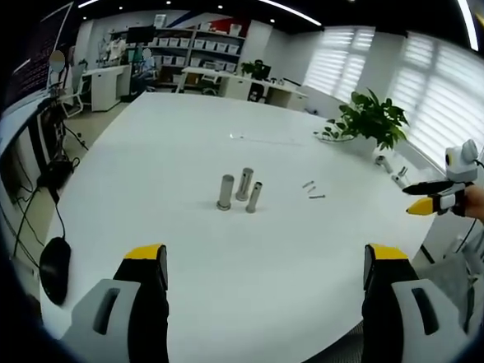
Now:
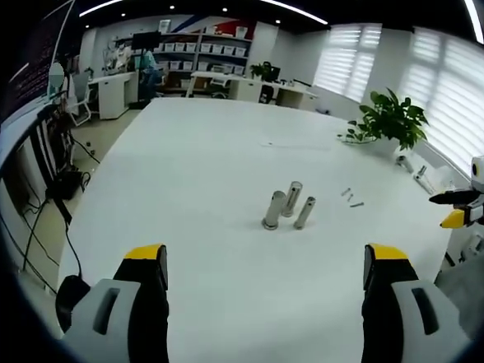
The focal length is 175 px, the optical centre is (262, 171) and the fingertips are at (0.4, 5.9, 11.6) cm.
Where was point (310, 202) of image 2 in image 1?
[257, 186]
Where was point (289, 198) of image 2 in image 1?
[242, 183]
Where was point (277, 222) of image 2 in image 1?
[230, 204]
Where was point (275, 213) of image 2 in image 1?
[227, 195]
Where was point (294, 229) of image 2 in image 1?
[245, 212]
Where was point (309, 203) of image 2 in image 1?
[255, 187]
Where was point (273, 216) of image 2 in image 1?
[225, 198]
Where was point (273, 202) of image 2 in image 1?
[223, 184]
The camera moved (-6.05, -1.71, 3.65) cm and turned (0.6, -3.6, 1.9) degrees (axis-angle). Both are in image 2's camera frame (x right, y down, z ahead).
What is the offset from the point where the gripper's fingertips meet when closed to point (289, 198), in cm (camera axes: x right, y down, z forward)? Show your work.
Same point in image 1: (242, 183)
Lens distortion: small
With the camera's turn undone = (242, 183) rotated by (-0.6, 3.6, -1.9) degrees = (253, 185)
Parallax in x = 253 − 289 = -36 px
Pixels from centre = 253 − 262 = -9 px
Depth = (focal length × move right − pixels from centre × move ahead) / parallax = (175 × (-6.05) − (-9) × 3.65) / (-36) = (-1058.75 − (-32.85)) / (-36) = -1025.9 / (-36) = 28.5 cm
Right of the camera = (x − centre x) × depth / focal length = (289 − 262) × 28.5 / 175 = 4.4 cm
Down from the camera = (y − centre y) × depth / focal length = (198 − 171) × 28.5 / 175 = 4.4 cm
From the fingertips = (right, down, depth) − fingertips = (4.4, 4.4, 28.5) − (0.4, 5.9, 11.6) = (4.0, -1.5, 16.9) cm
Between the fingers? no
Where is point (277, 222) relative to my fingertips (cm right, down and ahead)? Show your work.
Same point in image 1: (230, 204)
Lens distortion: small
With the camera's turn undone = (230, 204) rotated by (-0.6, 3.6, -1.9) degrees = (242, 206)
Parallax in x = 242 − 277 = -35 px
Pixels from centre = 242 − 262 = -20 px
Depth = (focal length × move right − pixels from centre × move ahead) / parallax = (175 × (-6.05) − (-20) × 3.65) / (-35) = (-1058.75 − (-73)) / (-35) = -985.75 / (-35) = 28.2 cm
Right of the camera ≈ 2.5 cm
Down from the camera ≈ 8.5 cm
From the fingertips = (right, down, depth) − fingertips = (2.5, 8.5, 28.2) − (0.4, 5.9, 11.6) = (2.1, 2.6, 16.6) cm
Between the fingers? no
